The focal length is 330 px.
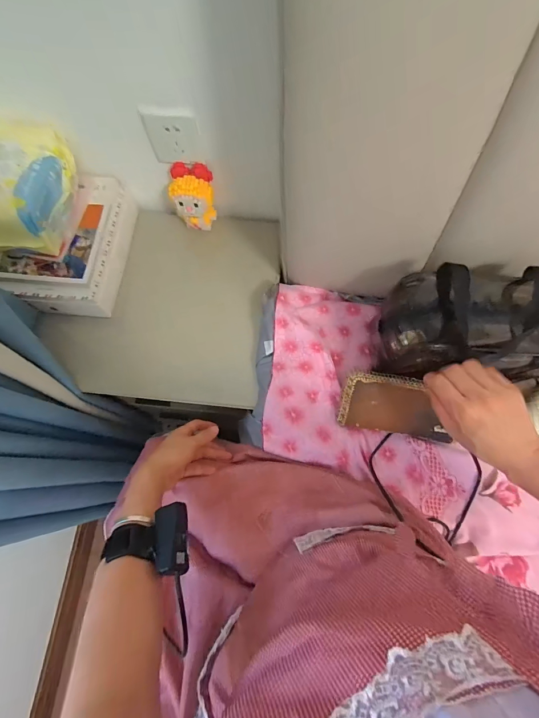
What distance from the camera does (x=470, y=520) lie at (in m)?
0.53

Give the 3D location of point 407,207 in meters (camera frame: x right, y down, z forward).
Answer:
(0.188, -0.207, 0.456)

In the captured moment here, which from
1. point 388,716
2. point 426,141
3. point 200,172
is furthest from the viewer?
point 200,172

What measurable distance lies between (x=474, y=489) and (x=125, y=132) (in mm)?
877

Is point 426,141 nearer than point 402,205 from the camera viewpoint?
Yes

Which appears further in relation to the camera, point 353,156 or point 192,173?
point 192,173

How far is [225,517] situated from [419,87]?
58.7 centimetres

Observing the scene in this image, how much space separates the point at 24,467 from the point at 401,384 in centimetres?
66.1

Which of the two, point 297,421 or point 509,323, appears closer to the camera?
point 509,323

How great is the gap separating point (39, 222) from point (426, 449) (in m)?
0.75

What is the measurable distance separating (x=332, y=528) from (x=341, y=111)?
52.6 cm

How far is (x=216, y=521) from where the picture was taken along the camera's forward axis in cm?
49.9

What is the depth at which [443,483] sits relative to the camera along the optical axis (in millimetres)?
549

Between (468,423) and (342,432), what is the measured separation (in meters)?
0.21

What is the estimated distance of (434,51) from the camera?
330 mm

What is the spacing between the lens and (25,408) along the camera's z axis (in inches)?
20.39

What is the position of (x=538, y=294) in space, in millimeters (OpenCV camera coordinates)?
(348, -84, 434)

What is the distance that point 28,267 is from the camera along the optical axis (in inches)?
23.22

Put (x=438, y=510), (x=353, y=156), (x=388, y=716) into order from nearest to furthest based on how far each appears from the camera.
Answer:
(x=388, y=716), (x=353, y=156), (x=438, y=510)

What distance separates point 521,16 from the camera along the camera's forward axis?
0.912 ft

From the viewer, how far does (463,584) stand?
10.31 inches

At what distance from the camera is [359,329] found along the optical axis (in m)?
0.62

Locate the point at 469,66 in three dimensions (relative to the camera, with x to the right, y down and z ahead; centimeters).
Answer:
(19.0, -27.9, 31.9)
